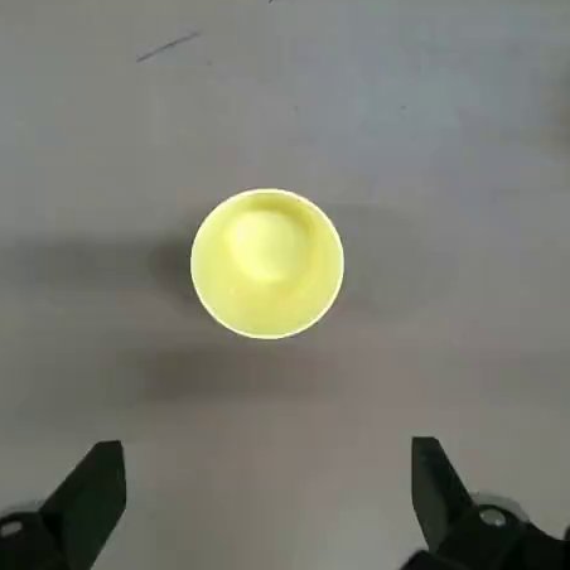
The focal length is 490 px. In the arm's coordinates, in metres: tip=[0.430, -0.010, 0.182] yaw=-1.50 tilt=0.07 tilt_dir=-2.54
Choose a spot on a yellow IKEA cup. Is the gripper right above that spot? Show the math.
Yellow IKEA cup: at (269, 266)
Where the gripper would land: (276, 343)
Gap right in the picture: about -0.005 m
Gap up in the picture: about 0.027 m
Picture right, in the arm's axes = (cos(yaw), sin(yaw)) = (cos(-1.50), sin(-1.50)) = (0.071, -0.997)
Picture up, in the arm's axes = (-sin(yaw), cos(yaw)) = (0.997, 0.071)
Move = gap right * picture right + gap up * picture up = -0.005 * (0.071, -0.997) + 0.027 * (0.997, 0.071) = (0.027, 0.007) m
New position = tip + move = (0.430, -0.010) + (0.027, 0.007) = (0.457, -0.003) m
Length of the move = sqrt(0.027^2 + 0.007^2) = 0.028 m
Lined up (within 0.02 m)? 0.028 >= 0.02, so no
